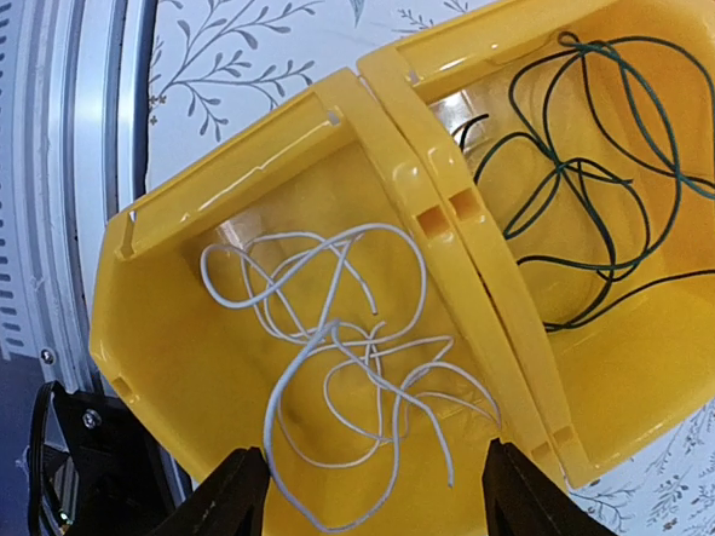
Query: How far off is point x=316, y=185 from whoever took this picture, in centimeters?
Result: 17.5 cm.
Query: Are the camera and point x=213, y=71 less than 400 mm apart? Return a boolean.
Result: True
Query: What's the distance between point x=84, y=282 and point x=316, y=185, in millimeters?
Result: 139 mm.
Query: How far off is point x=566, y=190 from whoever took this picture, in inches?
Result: 6.8 in.
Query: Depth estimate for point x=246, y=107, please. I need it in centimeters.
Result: 17.0 cm.
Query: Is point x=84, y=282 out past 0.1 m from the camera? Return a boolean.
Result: True
